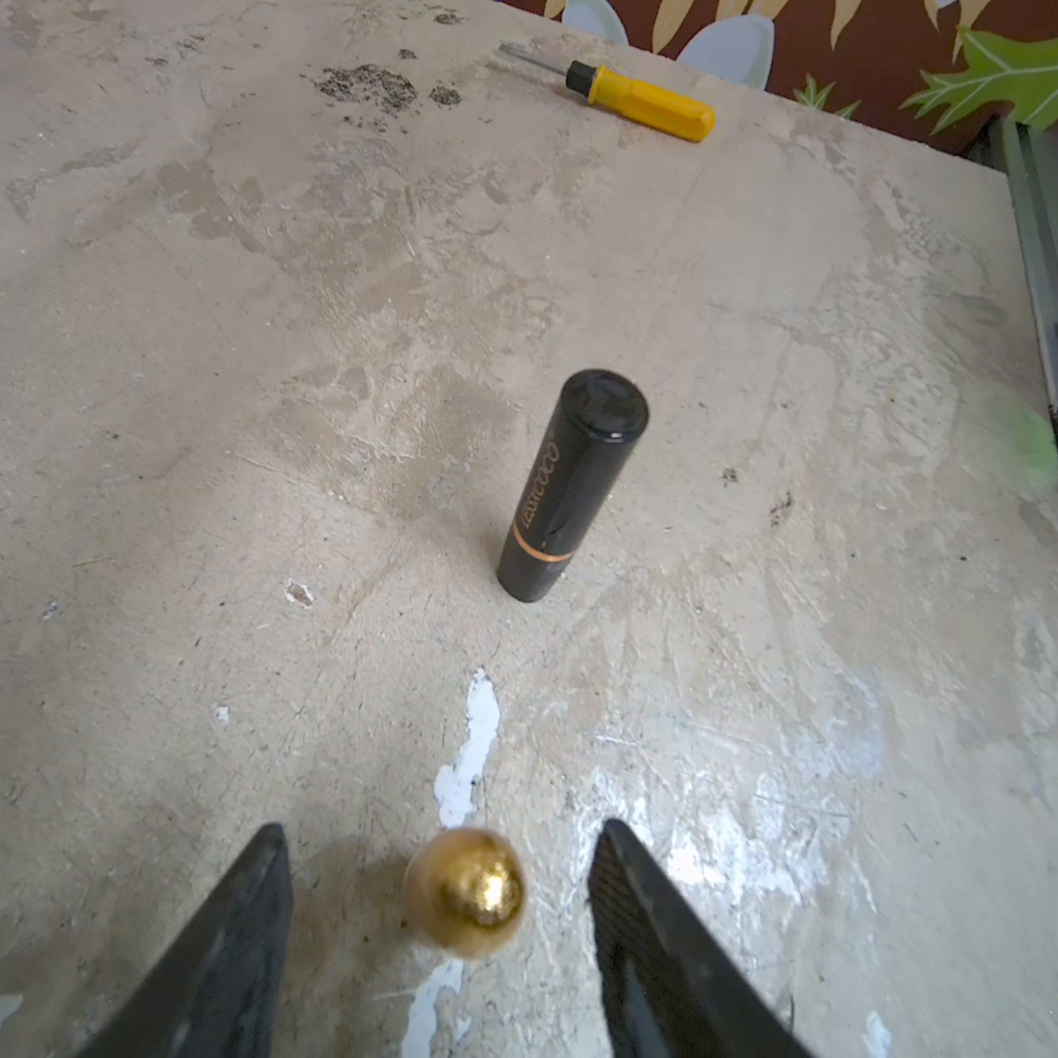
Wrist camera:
Check whether the width of the black tube at pixel (x=599, y=420) is under 4 centimeters. Reply YES or NO. YES
So how far away from us is the black tube at pixel (x=599, y=420) in this picture (centimeters)? 12.7
